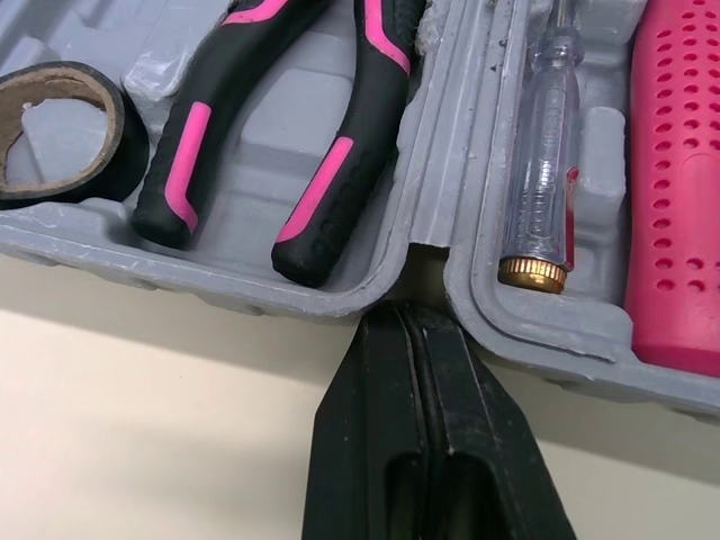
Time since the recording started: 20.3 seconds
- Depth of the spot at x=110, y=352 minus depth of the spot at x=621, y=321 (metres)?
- 0.022 metres
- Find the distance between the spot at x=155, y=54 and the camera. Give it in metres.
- 0.107 metres
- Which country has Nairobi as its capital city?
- Nairobi is the capital city of Kenya.
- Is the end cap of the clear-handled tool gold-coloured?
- Yes, the cap at the end of its clear handle is gold-coloured.
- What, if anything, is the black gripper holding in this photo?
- It doesn't appear to be holding anything, though its tips are right by the edge of the grey case.
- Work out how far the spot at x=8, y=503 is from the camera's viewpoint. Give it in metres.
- 0.088 metres
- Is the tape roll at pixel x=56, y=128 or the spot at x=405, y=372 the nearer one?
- the spot at x=405, y=372
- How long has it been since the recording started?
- It has been 20.3 seconds since the recording started.
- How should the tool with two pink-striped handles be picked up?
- Grip it by the padded handles.
